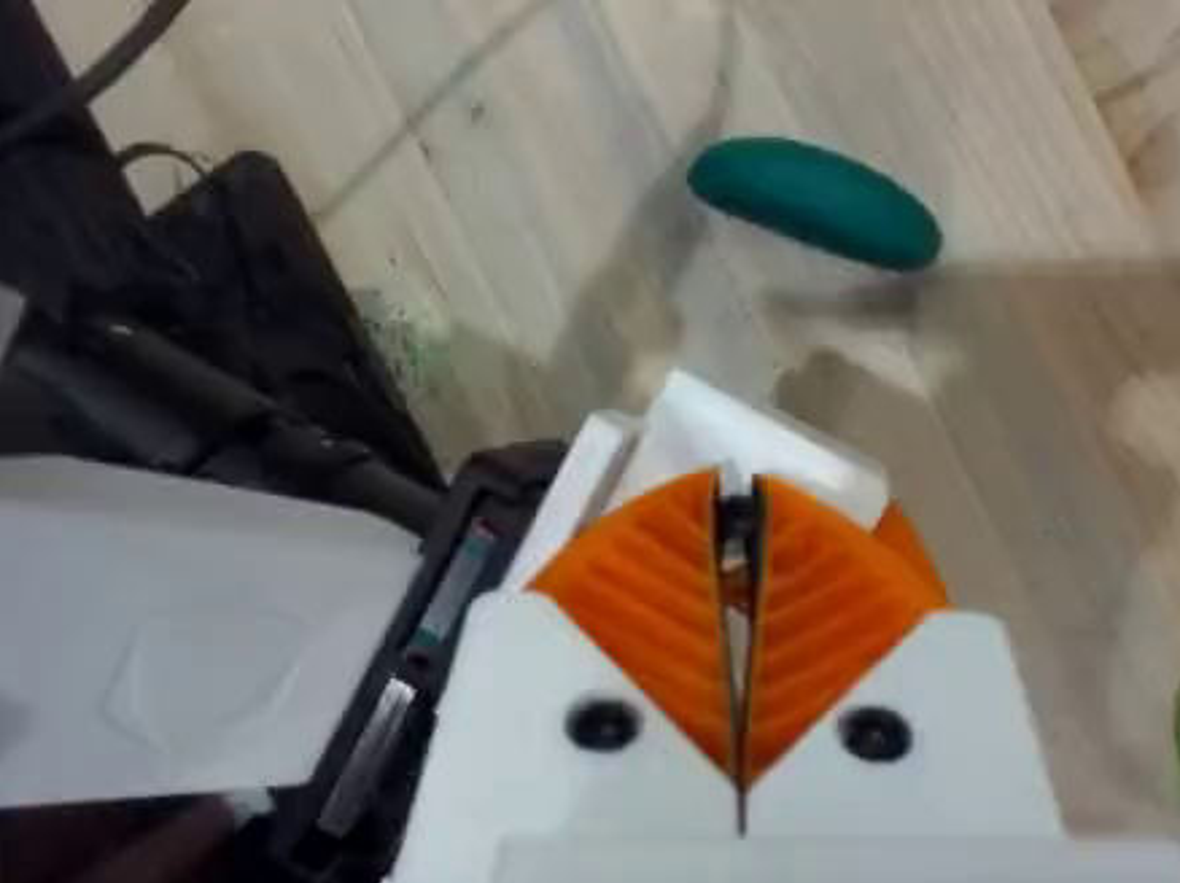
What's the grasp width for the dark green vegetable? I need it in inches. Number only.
1.2
